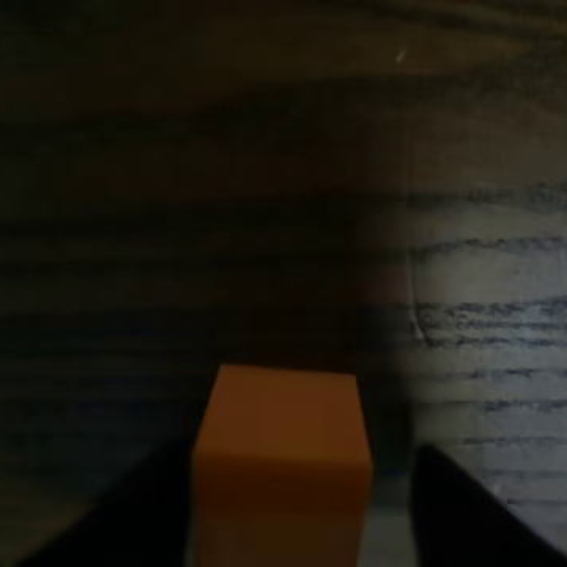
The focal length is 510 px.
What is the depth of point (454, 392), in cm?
9.8
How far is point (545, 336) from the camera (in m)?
0.094
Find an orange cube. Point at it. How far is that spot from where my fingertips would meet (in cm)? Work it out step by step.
Where the fingertips would meet: pixel (295, 473), depth ≈ 9.6 cm
Orange cube: pixel (282, 462), depth ≈ 7.5 cm
Forward = object depth − fingertip depth = 7.5 − 9.6 = -2.1 cm
Right of the fingertips ≈ -0.2 cm
Down from the fingertips ≈ -1.0 cm
Straight-line distance = √(forward² + right² + down²) = √((-2.1)² + (-0.2)² + (-1.0)²) = 2.3 cm
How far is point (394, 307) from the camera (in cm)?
9.2
